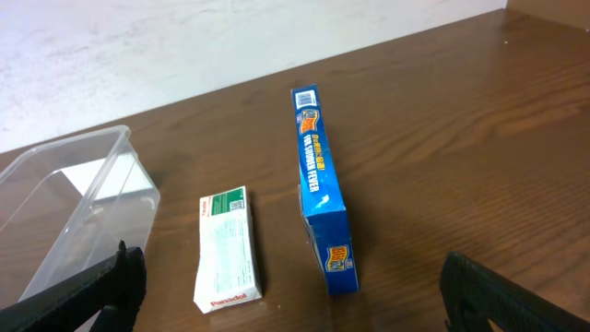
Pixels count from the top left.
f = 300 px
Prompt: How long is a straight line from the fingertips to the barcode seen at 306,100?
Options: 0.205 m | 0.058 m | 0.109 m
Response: 0.205 m

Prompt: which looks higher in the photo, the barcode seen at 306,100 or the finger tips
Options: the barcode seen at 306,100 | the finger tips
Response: the barcode seen at 306,100

